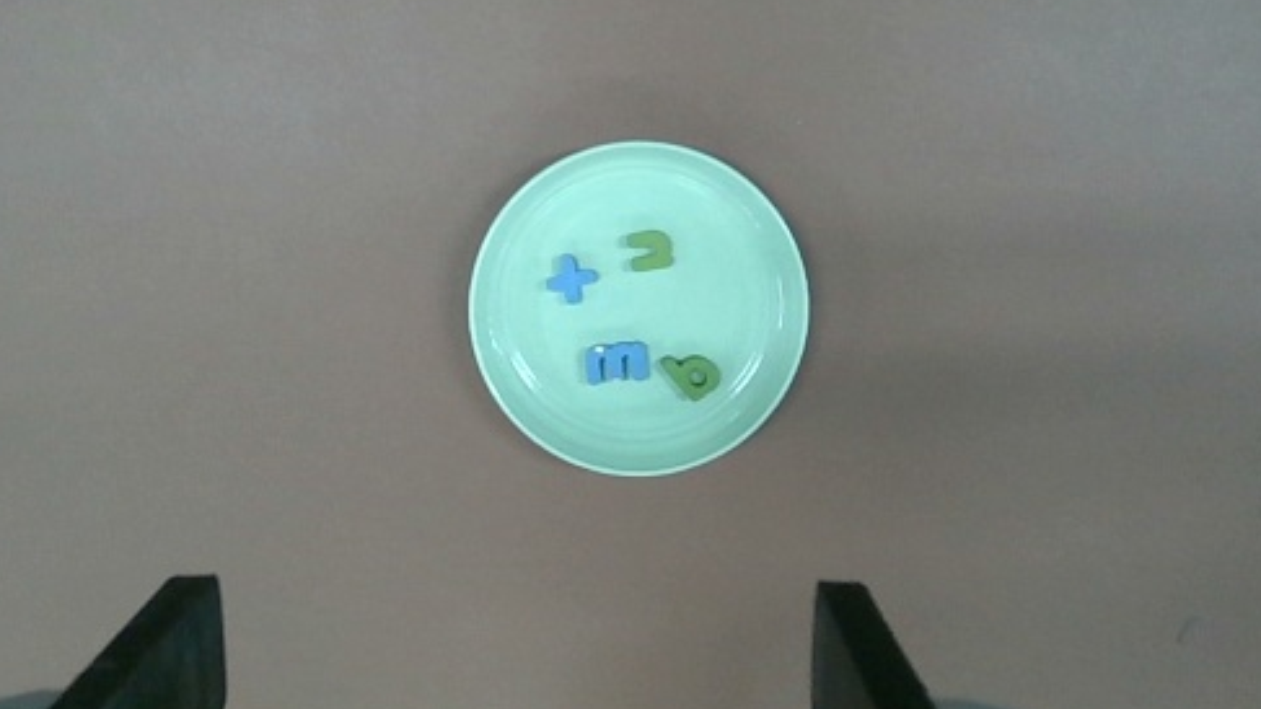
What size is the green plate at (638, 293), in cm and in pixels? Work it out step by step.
Physical span ~ 19.9 cm
Edge pixels: (469, 309), (806, 309)
Span in pixels = 806 - 469 = 337 px
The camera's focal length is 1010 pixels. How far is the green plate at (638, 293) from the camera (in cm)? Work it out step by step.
Distance from the camera = focal length * physical span / span in pixels = 1010 * 19.9 / 337 = 59.6 cm
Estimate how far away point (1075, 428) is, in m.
0.622
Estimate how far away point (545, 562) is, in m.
0.636
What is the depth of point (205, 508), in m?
0.635
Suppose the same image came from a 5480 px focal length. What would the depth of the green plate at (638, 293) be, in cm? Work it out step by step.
Distance from the camera = focal length * physical span / span in pixels = 5480 * 19.9 / 337 = 323.6 cm
